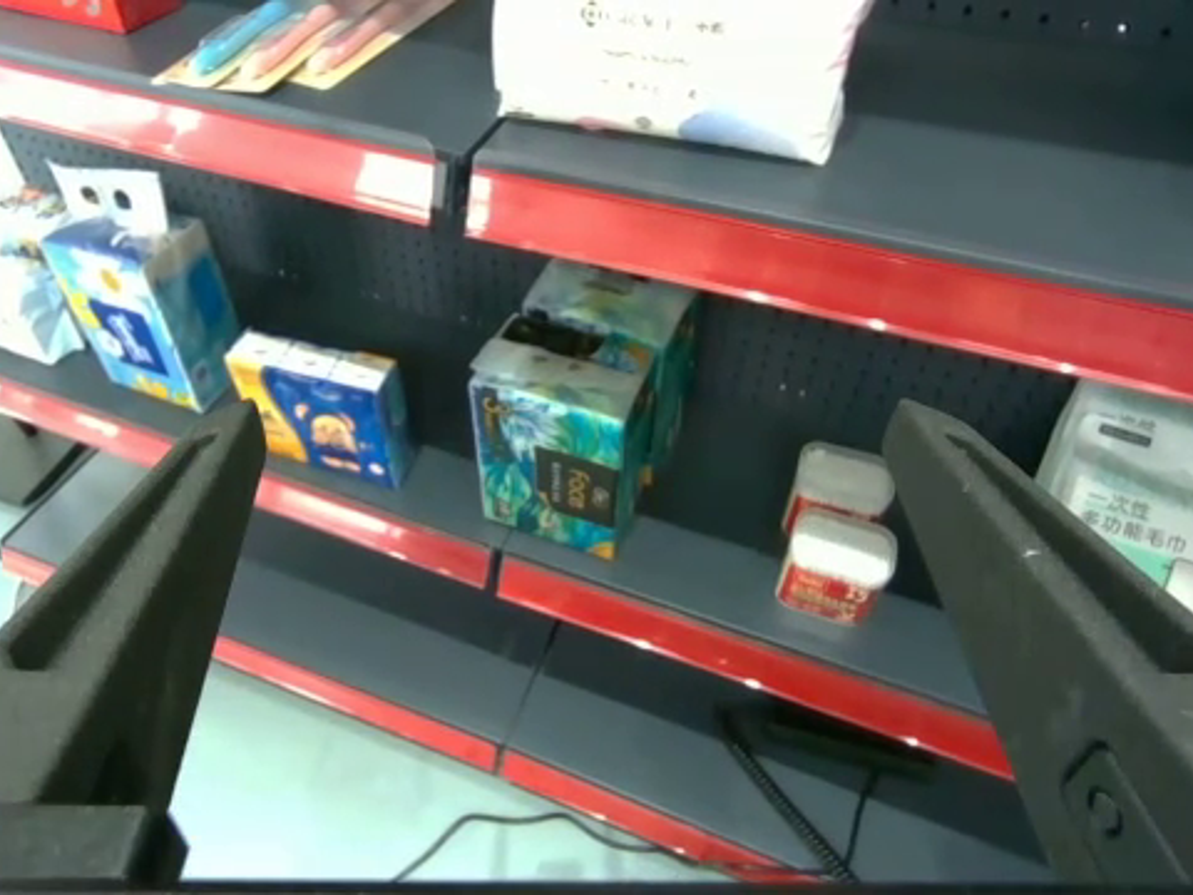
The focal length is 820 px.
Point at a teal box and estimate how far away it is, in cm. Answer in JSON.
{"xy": [560, 408], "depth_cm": 61.8}
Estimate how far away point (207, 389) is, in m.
0.828
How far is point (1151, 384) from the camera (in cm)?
38.6
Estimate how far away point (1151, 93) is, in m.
0.502
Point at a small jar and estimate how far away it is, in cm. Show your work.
Position in the image: (836, 573)
Opposite edges: (823, 617), (853, 518)
Apparent size = sqrt((853 - 823)^2 + (617 - 518)^2) = 103 px
True size: about 8.9 cm
Depth = focal length * true size / apparent size = 820 * 8.9 / 103 = 70.9 cm
